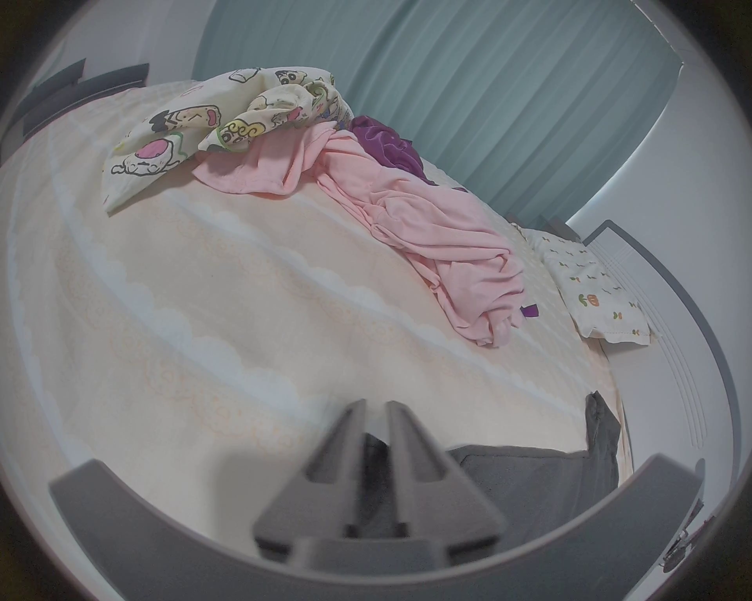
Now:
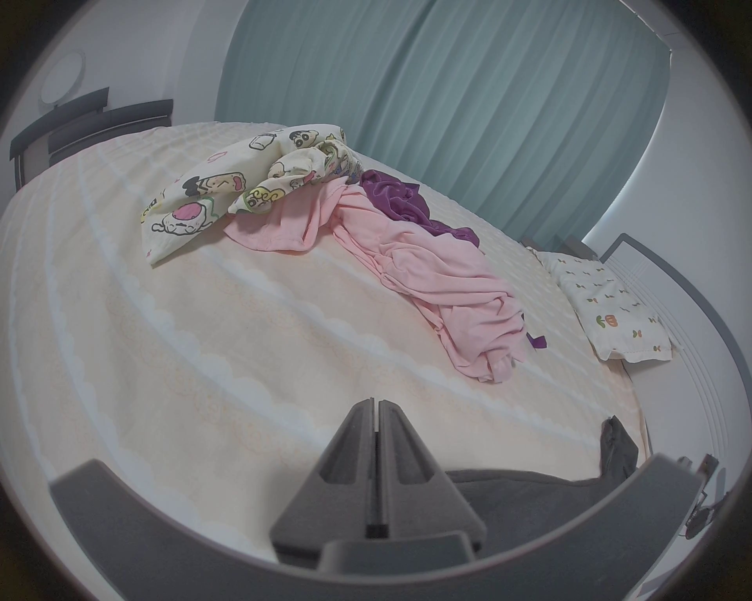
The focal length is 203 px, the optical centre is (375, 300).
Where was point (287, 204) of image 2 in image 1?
[266, 145]
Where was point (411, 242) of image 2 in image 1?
[407, 190]
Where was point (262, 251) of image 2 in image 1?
[235, 194]
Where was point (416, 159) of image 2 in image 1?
[406, 124]
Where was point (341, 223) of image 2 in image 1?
[326, 171]
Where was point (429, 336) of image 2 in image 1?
[425, 294]
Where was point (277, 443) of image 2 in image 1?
[251, 421]
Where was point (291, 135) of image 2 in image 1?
[277, 73]
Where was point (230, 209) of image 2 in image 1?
[201, 145]
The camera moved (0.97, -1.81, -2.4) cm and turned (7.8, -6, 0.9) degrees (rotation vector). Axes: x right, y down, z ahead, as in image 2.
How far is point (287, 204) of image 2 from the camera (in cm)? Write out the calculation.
In image 1: (266, 145)
Lens distortion: too large to triangulate
Depth ≈ 20.0 cm
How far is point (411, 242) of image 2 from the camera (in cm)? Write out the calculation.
In image 1: (407, 190)
Lens distortion: too large to triangulate
Depth ≈ 21.0 cm
